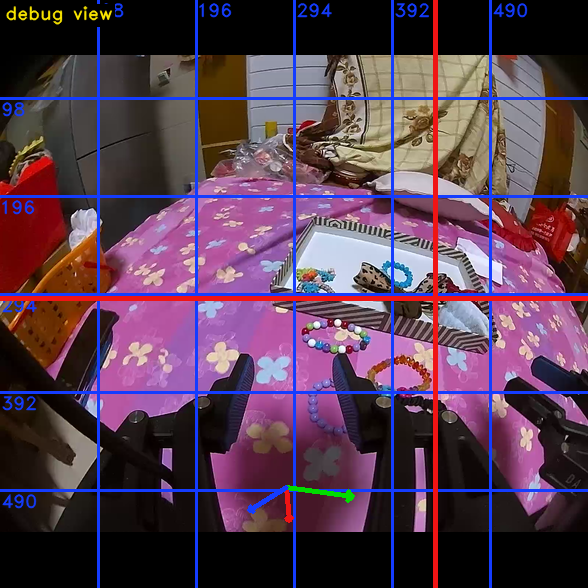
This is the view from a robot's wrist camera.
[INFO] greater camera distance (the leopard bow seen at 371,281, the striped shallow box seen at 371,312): leopard bow
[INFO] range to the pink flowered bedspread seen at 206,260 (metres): 0.38
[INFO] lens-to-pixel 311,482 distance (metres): 0.15
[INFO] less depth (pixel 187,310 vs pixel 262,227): pixel 187,310
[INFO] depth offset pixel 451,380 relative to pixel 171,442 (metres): 0.16
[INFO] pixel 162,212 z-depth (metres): 0.58
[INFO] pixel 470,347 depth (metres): 0.24
